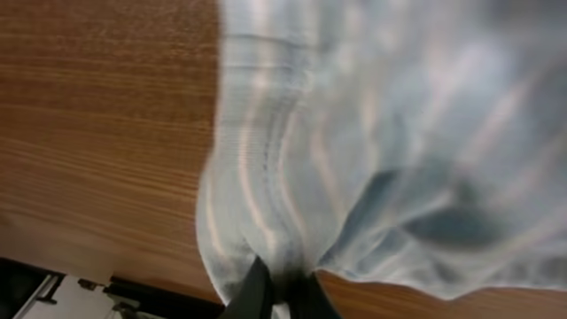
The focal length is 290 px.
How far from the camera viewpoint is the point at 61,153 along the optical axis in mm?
167

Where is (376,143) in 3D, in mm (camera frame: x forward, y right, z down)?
(104, 34, -6)

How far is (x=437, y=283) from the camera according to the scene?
167 millimetres

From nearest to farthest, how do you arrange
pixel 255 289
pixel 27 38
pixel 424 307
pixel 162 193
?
pixel 255 289
pixel 27 38
pixel 162 193
pixel 424 307

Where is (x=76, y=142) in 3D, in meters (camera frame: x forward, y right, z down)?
(0.154, -0.112, -0.010)

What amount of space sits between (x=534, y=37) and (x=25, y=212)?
0.362 meters

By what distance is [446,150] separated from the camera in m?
0.099

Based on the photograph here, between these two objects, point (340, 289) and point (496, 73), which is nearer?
point (496, 73)

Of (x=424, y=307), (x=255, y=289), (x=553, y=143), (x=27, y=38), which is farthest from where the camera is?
(x=424, y=307)

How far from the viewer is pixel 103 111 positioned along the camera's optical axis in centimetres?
12.9

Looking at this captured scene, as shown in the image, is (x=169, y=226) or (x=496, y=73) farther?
(x=169, y=226)

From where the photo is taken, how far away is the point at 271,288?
0.241ft

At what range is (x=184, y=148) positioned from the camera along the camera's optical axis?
0.134 meters

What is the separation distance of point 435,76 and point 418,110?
12 mm

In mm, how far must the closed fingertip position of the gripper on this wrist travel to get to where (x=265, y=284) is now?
27

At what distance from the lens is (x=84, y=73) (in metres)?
0.116

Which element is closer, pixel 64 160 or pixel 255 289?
pixel 255 289

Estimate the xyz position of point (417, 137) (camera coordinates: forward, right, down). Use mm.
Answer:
(98, 46, -8)

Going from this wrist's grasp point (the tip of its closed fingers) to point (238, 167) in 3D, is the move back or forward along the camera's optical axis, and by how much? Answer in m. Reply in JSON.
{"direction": "forward", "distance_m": 0.038}

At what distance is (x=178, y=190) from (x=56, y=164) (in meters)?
0.085

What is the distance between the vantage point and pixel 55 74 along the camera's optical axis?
12.0 centimetres

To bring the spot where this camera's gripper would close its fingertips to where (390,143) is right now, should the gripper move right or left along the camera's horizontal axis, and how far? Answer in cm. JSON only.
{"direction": "right", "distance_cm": 3.9}

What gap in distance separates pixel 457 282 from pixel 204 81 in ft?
0.557

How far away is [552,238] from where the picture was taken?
11.7 cm

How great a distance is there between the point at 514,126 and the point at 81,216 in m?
0.281

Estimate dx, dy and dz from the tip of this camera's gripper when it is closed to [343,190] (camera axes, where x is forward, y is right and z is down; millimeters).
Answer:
(33, 27, -20)
